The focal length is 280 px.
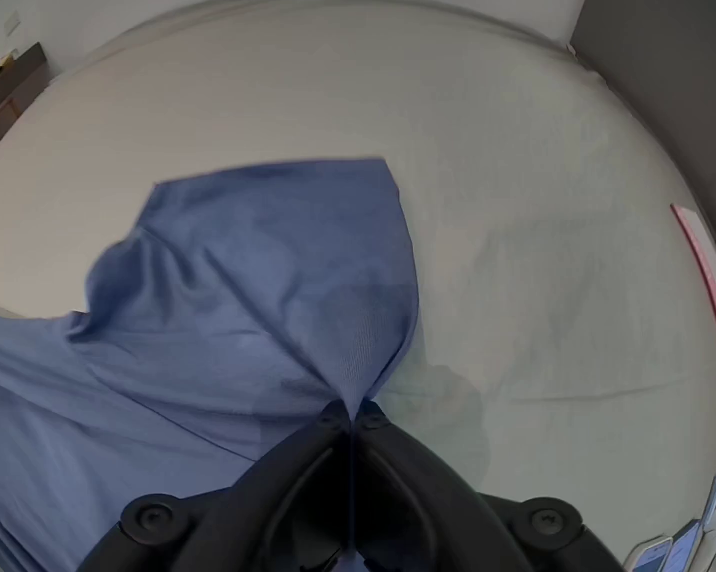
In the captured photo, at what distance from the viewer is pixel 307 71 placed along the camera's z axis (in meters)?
0.278

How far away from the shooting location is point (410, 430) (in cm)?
13.5

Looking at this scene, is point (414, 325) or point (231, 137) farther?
point (231, 137)

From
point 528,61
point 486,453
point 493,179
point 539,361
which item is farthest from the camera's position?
point 528,61

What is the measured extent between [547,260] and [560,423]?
11.7 cm

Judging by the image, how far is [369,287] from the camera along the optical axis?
155mm

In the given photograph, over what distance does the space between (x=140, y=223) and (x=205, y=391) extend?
0.463 ft

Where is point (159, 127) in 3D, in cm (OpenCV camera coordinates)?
(-22.4, -17.9, 23.4)

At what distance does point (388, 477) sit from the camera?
6.7cm

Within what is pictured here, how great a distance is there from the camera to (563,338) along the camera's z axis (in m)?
0.158

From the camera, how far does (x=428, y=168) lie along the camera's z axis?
21.1 centimetres

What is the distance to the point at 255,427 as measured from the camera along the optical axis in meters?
0.128

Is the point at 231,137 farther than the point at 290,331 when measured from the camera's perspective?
Yes

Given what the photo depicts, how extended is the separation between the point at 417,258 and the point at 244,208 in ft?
0.387

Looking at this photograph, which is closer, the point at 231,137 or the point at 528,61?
the point at 231,137

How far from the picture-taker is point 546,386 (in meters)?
0.145

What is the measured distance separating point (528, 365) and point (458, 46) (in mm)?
516

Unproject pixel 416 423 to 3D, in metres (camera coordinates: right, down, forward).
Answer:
(0.031, 0.073, 0.137)

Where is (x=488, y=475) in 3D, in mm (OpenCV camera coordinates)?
(73, 106, 124)

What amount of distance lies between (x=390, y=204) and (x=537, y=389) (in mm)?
152

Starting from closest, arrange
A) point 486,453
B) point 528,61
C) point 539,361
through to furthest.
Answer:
point 486,453 < point 539,361 < point 528,61

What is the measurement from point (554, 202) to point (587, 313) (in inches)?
4.09

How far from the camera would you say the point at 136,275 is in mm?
152
